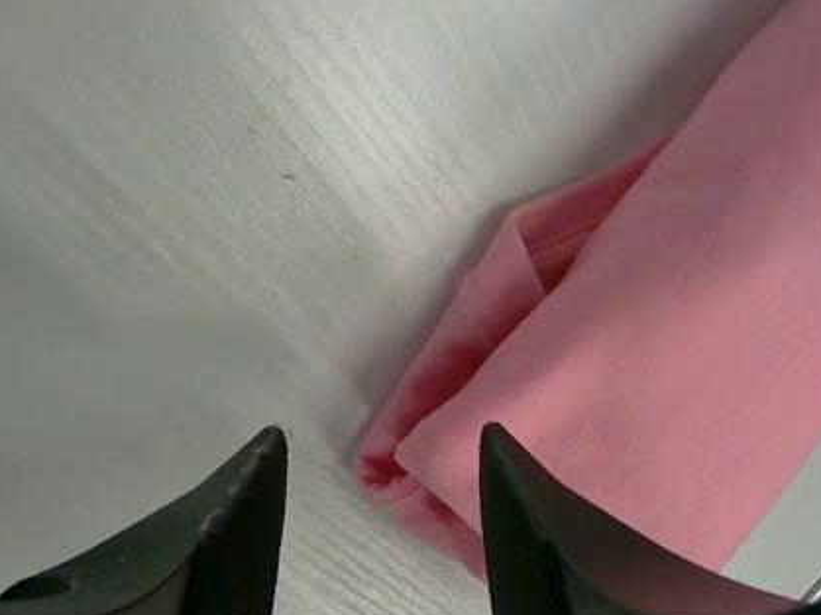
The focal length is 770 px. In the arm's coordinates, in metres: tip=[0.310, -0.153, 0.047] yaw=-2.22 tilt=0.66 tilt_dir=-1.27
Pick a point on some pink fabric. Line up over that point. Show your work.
Pink fabric: at (672, 321)
Spot straight below the gripper: (306, 368)
Gap right in the image ≈ 0.073 m
Gap up in the image ≈ 0.014 m
Image right, in the arm's axes = (cos(yaw), sin(yaw)) = (cos(-2.22), sin(-2.22)) = (-0.605, -0.797)
Image up, in the arm's axes = (-sin(yaw), cos(yaw)) = (0.797, -0.605)
Move = gap right × image right + gap up × image up = 0.073 × (-0.605, -0.797) + 0.014 × (0.797, -0.605) = (-0.033, -0.067) m
Goal = tip + move = (0.310, -0.153) + (-0.033, -0.067) = (0.277, -0.220) m
Length of the move = √((-0.033)² + (-0.067)²) = 0.075 m
Already lined up (within 0.02 m)? 0.075 ≥ 0.02, so no
